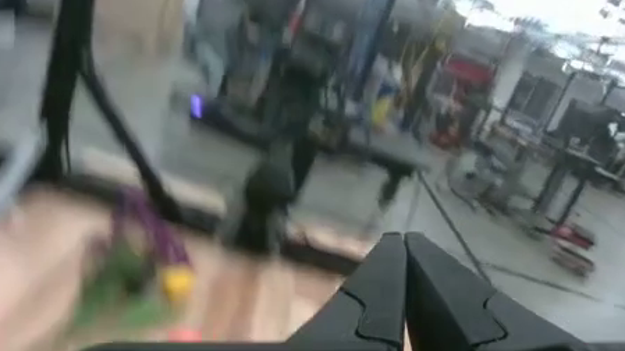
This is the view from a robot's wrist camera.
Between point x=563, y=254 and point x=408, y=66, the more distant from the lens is point x=563, y=254.
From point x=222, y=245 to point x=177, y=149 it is 2.64 metres.
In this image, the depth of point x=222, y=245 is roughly 0.82 metres.
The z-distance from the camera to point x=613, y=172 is 4.53 metres.
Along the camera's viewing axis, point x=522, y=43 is 4.34 metres out.
